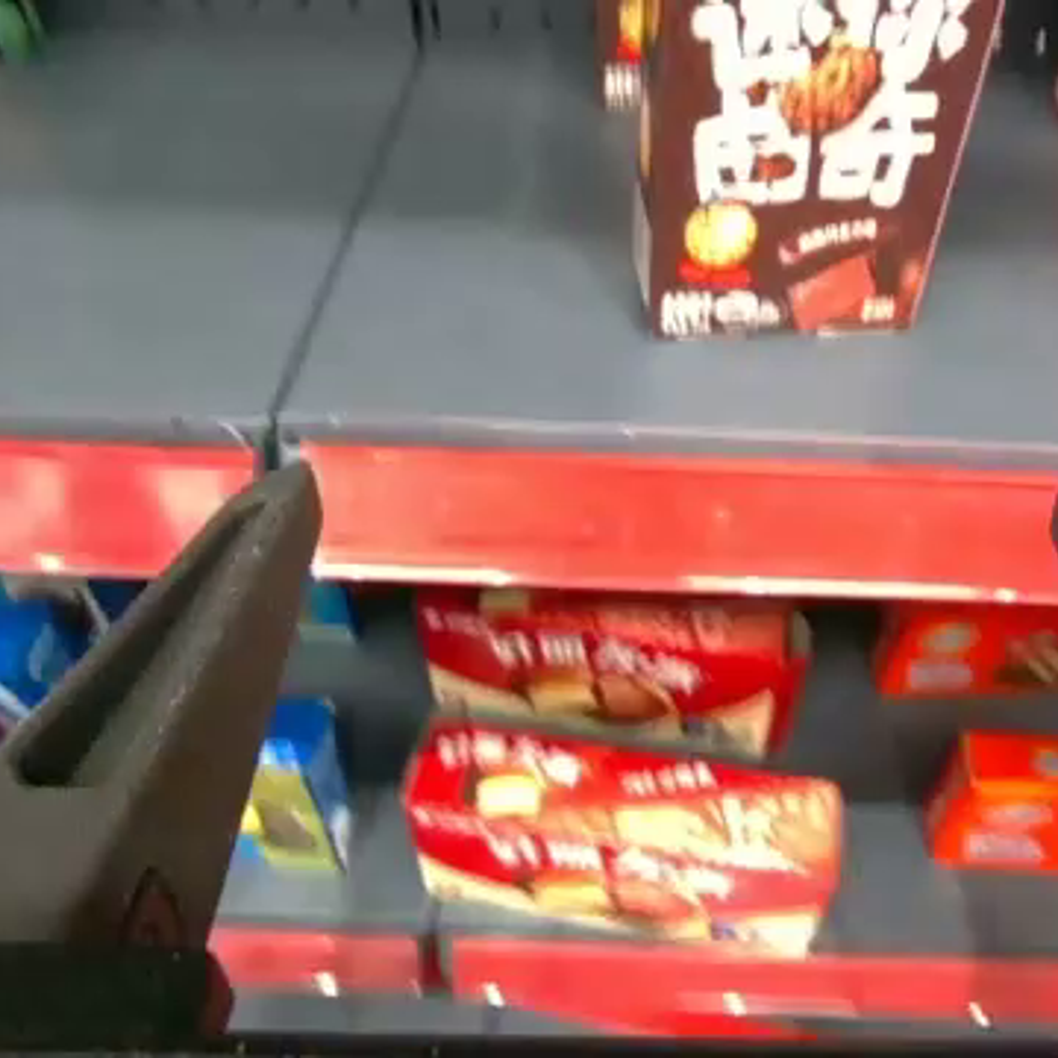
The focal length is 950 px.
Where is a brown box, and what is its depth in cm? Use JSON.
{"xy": [824, 148], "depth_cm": 26.3}
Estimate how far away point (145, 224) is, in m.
0.346
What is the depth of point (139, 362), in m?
0.293
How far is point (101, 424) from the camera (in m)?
0.276
